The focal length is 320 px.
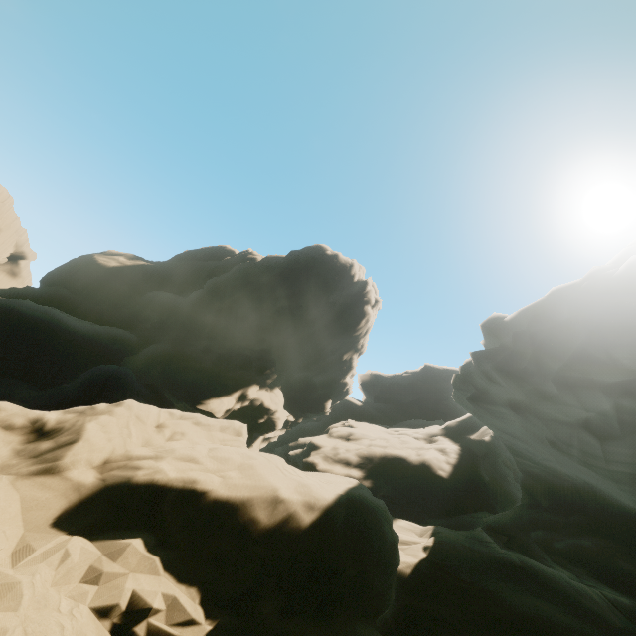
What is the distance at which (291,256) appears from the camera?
3788cm

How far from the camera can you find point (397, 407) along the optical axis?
2280 inches

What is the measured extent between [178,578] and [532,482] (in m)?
18.0

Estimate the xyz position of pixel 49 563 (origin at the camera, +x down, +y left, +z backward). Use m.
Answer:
(3.44, 3.76, -4.45)

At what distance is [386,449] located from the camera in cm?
3019

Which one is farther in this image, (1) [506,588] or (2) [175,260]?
(2) [175,260]

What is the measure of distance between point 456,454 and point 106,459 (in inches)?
1159

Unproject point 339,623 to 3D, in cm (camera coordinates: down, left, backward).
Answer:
(531, -37, -552)

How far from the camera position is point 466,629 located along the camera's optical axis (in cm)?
1403

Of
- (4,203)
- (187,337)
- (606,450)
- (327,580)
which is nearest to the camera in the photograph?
(327,580)

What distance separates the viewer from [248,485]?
646cm

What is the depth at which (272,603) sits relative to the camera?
509cm

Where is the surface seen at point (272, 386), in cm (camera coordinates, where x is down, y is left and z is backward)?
(710, 472, -3319)

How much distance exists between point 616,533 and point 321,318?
2937 cm

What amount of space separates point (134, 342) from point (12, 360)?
9.75 meters

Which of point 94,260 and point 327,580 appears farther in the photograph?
point 94,260

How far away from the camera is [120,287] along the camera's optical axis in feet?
129

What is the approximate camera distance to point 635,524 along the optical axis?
12477 mm

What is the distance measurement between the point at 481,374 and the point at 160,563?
1027 centimetres

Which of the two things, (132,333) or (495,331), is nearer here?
(495,331)

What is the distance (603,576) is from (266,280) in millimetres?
31403

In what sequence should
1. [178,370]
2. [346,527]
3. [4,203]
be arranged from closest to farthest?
1. [346,527]
2. [178,370]
3. [4,203]

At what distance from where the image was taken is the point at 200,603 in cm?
477
